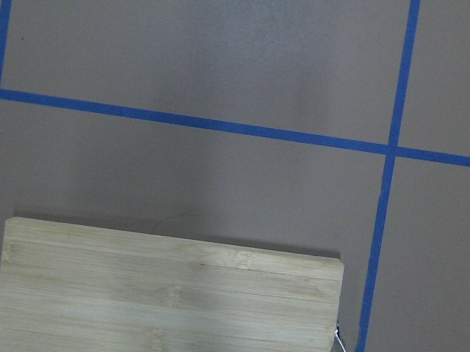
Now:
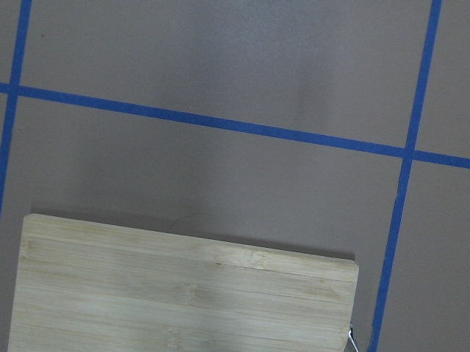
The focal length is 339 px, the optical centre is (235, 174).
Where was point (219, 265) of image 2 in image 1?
[203, 265]
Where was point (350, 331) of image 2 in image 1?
[337, 330]
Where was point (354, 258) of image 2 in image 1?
[339, 256]
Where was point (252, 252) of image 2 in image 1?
[236, 252]
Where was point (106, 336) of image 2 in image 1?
[90, 340]
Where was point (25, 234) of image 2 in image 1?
[7, 237]
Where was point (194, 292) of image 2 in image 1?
[178, 293]
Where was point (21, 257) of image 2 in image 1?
[4, 260]
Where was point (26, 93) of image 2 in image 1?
[8, 97]
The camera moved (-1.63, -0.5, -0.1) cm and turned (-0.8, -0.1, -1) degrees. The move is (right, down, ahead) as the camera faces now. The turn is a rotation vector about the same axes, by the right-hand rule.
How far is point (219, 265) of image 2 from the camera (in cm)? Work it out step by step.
In image 1: (203, 265)
Lens distortion: small
With the camera's turn undone = (203, 265) rotated by (0.8, 0.1, 1) degrees = (202, 259)
Parallax in x = 202 - 219 = -17 px
Pixels from centre = 202 - 235 = -33 px
Depth = (focal length × move right - pixels from centre × move ahead) / parallax = (339 × (-1.63) - (-33) × (-0.1)) / (-17) = (-552.57 - 3.3) / (-17) = -555.87 / (-17) = 32.7 cm
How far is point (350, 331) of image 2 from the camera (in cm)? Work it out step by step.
In image 1: (337, 330)
Lens distortion: small
With the camera's turn undone = (337, 330) rotated by (0.8, 0.1, 1) degrees = (334, 326)
Parallax in x = 334 - 350 = -16 px
Pixels from centre = 334 - 235 = 99 px
Depth = (focal length × move right - pixels from centre × move ahead) / parallax = (339 × (-1.63) - 99 × (-0.1)) / (-16) = (-552.57 - (-9.9)) / (-16) = -542.67 / (-16) = 33.9 cm
